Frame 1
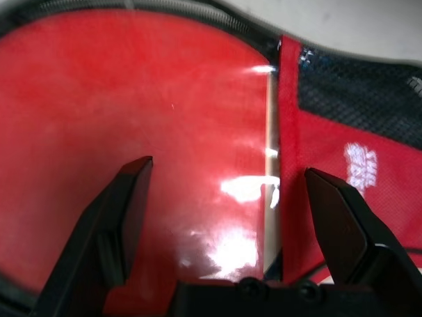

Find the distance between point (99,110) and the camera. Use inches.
around 6.0 inches
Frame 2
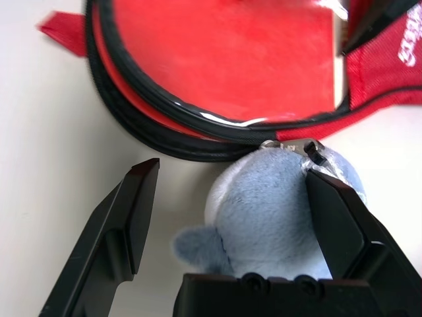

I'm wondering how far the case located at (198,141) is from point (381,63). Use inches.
around 5.8 inches
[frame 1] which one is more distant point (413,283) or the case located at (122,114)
the case located at (122,114)
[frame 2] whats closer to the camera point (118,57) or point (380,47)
point (118,57)
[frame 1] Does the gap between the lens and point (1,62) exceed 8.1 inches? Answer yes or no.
no
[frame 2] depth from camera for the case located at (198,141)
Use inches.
around 7.0 inches
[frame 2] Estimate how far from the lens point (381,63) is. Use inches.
around 7.5 inches
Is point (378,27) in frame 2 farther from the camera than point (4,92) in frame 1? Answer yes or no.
yes
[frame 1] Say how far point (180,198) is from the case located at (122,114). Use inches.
around 2.3 inches
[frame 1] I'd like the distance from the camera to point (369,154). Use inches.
around 6.4 inches
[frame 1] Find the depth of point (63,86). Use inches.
around 6.0 inches
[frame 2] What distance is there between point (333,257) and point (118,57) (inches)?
around 5.9 inches
